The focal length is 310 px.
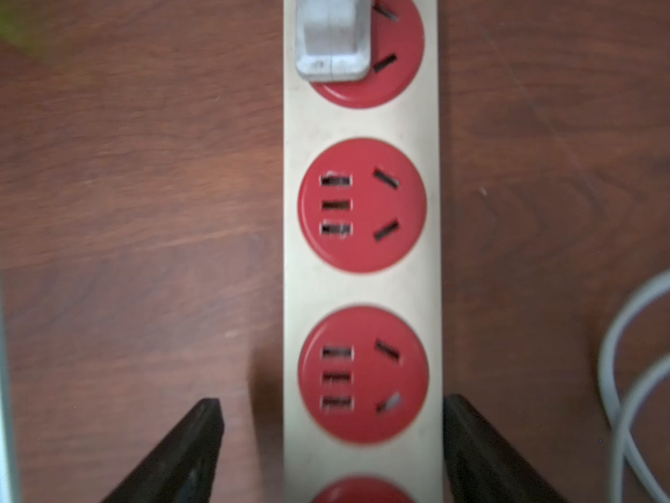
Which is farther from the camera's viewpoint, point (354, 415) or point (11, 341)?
point (11, 341)

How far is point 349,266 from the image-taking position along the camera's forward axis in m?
0.086

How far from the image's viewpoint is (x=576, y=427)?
0.371ft

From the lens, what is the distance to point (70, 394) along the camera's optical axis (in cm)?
11.7

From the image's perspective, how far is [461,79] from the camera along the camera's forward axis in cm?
10.9

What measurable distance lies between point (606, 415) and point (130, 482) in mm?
149

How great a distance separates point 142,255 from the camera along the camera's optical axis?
4.50 inches

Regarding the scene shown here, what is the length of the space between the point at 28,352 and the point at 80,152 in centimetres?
7.4

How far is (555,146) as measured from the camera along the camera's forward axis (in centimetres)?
11.0

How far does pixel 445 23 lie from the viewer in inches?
4.28

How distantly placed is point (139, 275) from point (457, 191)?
12.1 cm

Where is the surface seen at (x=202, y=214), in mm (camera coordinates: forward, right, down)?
(113, -50, -13)

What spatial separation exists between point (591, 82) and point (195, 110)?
0.474 ft

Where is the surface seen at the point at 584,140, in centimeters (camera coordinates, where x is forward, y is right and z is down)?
(10.9, 9.0, -3.7)

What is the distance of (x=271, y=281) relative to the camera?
11.3 cm

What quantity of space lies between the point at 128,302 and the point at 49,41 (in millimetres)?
97

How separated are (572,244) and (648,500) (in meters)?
0.090

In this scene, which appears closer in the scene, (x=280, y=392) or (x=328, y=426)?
(x=328, y=426)

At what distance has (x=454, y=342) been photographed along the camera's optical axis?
112 mm

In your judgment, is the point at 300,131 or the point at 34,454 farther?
the point at 34,454

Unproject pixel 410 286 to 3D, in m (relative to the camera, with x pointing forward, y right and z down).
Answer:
(0.087, 0.021, 0.009)
